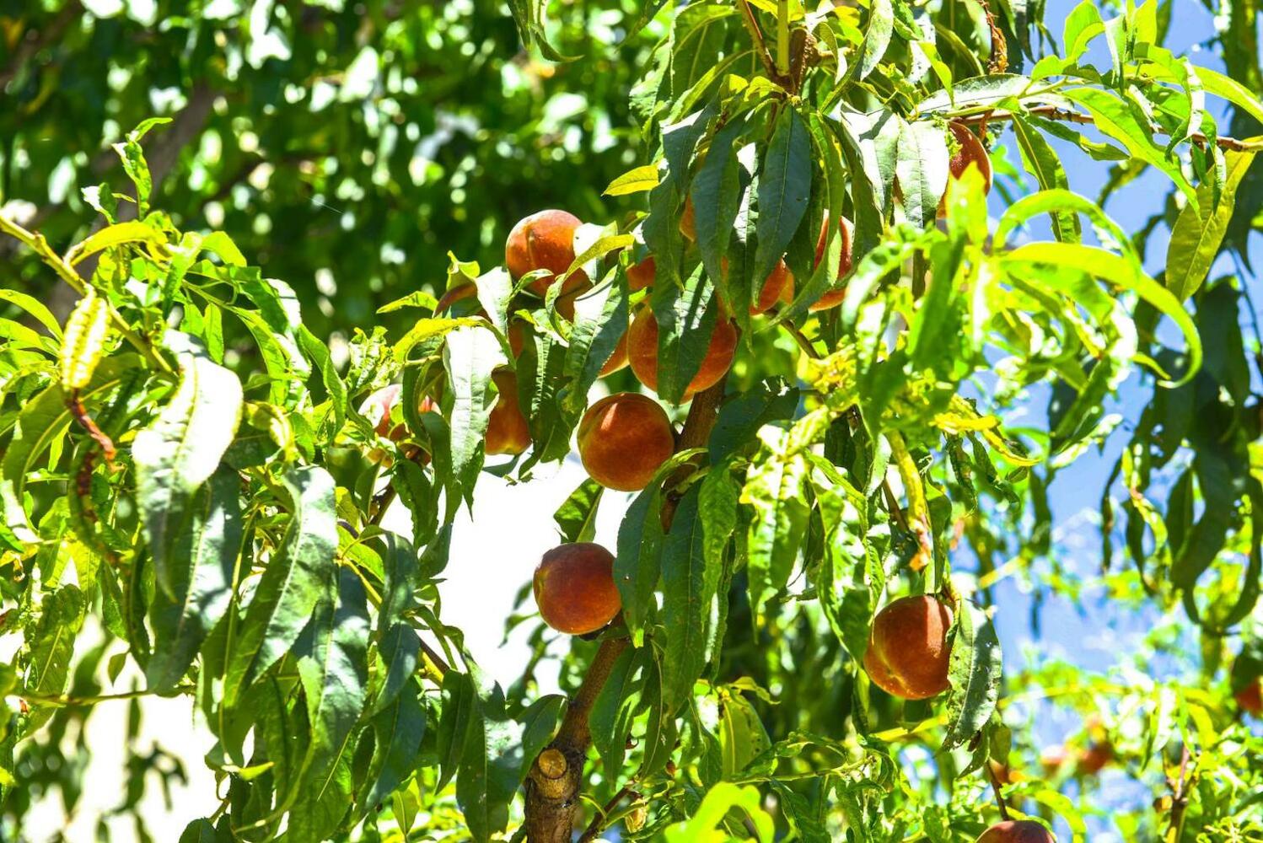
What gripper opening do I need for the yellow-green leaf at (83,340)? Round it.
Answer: approximately 2 cm
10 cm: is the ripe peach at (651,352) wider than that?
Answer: nope
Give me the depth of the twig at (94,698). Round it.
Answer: approximately 123 cm
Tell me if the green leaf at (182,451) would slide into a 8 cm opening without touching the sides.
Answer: yep
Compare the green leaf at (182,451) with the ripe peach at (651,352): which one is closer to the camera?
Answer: the green leaf
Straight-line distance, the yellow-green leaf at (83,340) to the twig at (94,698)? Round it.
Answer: approximately 26 cm
